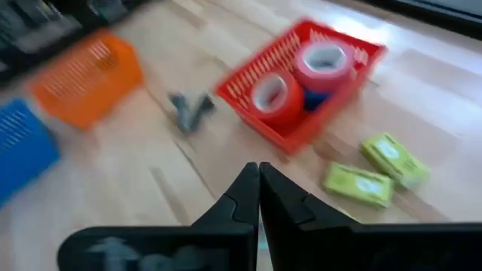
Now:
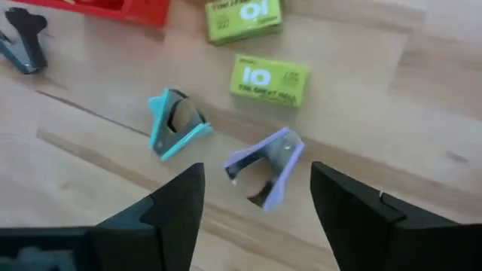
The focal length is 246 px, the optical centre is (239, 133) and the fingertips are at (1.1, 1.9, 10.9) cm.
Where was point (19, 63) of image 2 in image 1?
[182, 122]
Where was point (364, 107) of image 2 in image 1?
out of view
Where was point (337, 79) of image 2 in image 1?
out of view
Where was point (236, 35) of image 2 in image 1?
[345, 194]
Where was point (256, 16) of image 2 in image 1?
[369, 191]
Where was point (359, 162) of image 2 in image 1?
out of view
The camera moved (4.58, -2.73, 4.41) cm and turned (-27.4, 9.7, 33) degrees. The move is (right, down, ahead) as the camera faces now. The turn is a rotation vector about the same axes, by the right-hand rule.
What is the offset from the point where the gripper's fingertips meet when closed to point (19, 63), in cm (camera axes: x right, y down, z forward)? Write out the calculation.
Same point in image 1: (182, 122)
Lens distortion: small
With the camera's turn undone = (182, 122) rotated by (27.4, -9.7, -33) degrees = (95, 49)
Shift in x = 95 − 19 = 76 px
Pixels from centre = 95 − 239 = -144 px
Depth = (focal length × move right − pixels from centre × move ahead) ÷ shift = (246 × 4.58 − (-144) × 4.41) ÷ 76 = (1126.68 − (-635.04)) ÷ 76 = 1761.72 ÷ 76 = 23.2 cm
Right of the camera ≈ -21.1 cm
Down from the camera ≈ -6.7 cm
From the fingertips = (right, down, depth) − fingertips = (-21.1, -6.7, 23.2) − (1.1, 1.9, 10.9) = (-22.2, -8.6, 12.3) cm
Between the fingers? no
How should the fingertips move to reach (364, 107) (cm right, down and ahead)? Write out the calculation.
Same point in image 1: out of view, so can't triangulate
Depth by eye ≈ 16.5 cm
Right of the camera = (x − centre x) × depth ÷ focal length = (364 − 239) × 16.5 ÷ 246 = 8.4 cm
Down from the camera = (y − centre y) × depth ÷ focal length = (107 − 133) × 16.5 ÷ 246 = -1.7 cm
From the fingertips = (right, down, depth) − fingertips = (8.4, -1.7, 16.5) − (1.1, 1.9, 10.9) = (7.3, -3.6, 5.6) cm
Between the fingers? no
